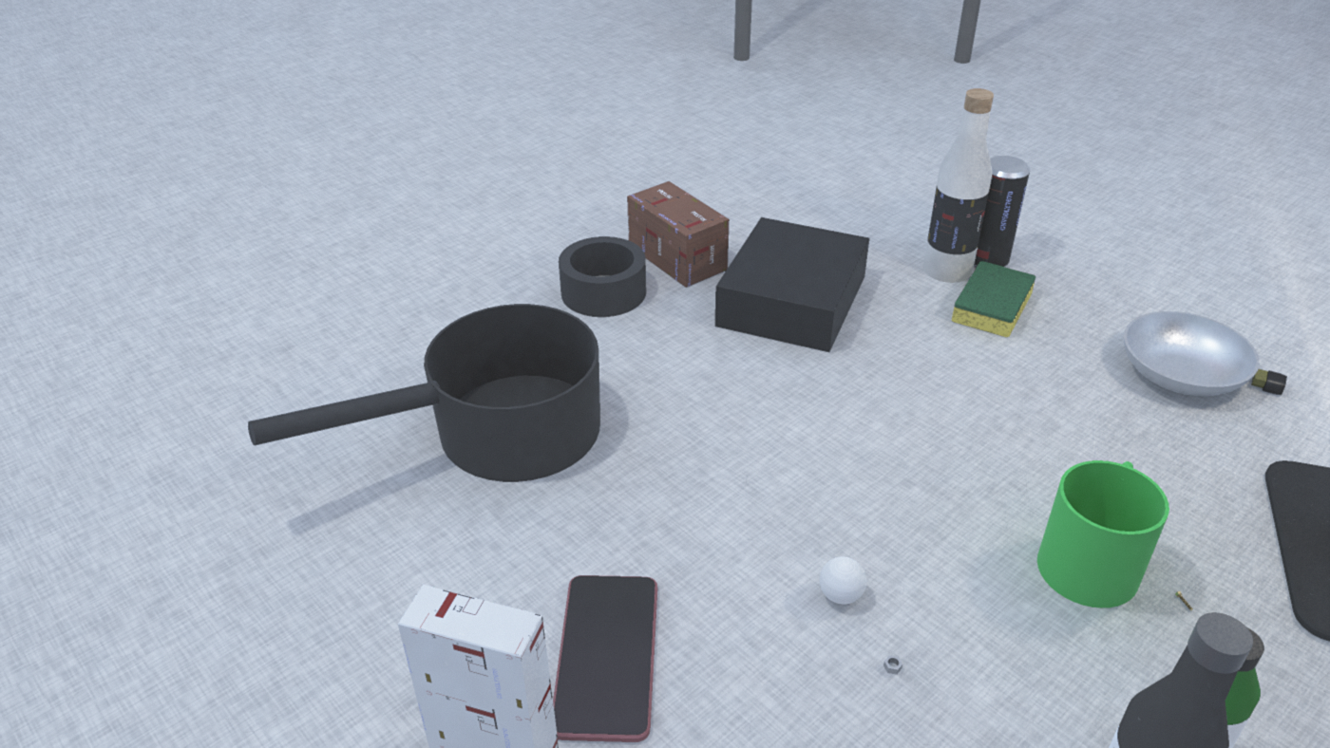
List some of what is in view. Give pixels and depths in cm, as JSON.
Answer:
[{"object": "pot", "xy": [492, 376], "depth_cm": 115.5}, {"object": "bowl", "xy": [1189, 353], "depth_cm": 118.8}]

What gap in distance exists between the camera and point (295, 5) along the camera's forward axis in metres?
2.089

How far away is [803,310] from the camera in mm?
1180

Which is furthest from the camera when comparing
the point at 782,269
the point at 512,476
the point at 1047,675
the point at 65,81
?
the point at 65,81

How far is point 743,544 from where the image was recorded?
976 millimetres

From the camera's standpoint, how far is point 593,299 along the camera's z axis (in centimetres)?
124.3

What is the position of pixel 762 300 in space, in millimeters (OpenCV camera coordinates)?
(108, -82, 1192)

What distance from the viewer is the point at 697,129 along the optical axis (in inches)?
64.82

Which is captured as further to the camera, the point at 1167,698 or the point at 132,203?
the point at 132,203

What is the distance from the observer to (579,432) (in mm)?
1043

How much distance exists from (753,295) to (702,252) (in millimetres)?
125

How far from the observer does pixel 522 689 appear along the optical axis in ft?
2.310

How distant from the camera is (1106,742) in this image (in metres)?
0.815

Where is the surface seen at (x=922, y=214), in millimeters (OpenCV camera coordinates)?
(347, -215, 1440)

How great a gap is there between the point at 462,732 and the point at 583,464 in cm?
34.6

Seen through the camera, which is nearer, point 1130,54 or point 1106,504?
point 1106,504

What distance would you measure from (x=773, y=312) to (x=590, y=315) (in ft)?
0.715

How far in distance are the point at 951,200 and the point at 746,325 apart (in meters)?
0.282
